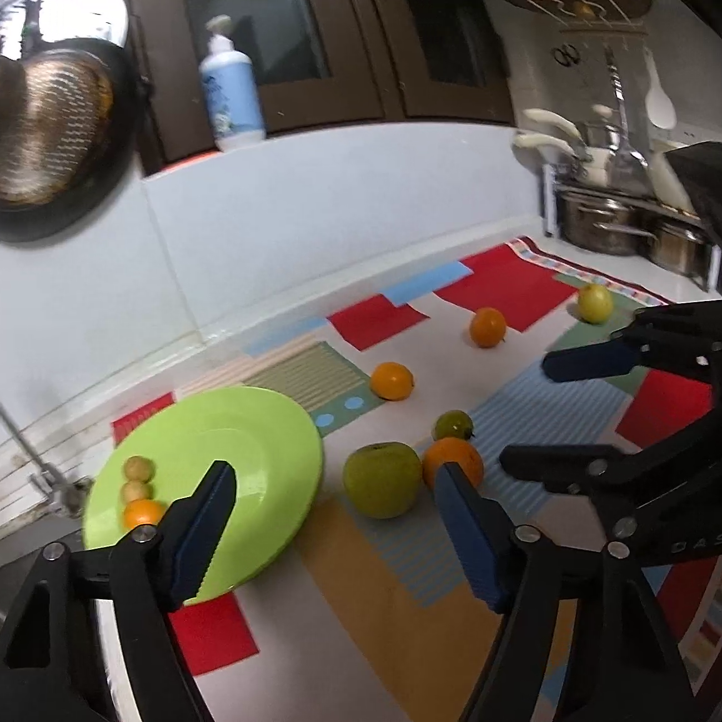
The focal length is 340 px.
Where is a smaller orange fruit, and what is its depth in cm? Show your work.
Location: (392, 382)
Edge pixels: (370, 381), (414, 381)
Span in the image = 414 − 370 = 44 px
True span ≈ 3.8 cm
Depth = focal length × true span ÷ span in the image = 340 × 3.8 ÷ 44 = 29.4 cm
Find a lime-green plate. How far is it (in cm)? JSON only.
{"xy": [256, 430], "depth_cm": 28.7}
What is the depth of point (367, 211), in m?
0.42
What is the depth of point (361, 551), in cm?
19.0
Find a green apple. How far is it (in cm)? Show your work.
Location: (383, 475)
Edge pixels: (344, 485), (422, 476)
Span in the image = √((422 − 344)² + (485 − 476)²) = 79 px
True span ≈ 4.7 cm
Depth = focal length × true span ÷ span in the image = 340 × 4.7 ÷ 79 = 20.2 cm
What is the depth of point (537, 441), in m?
0.22
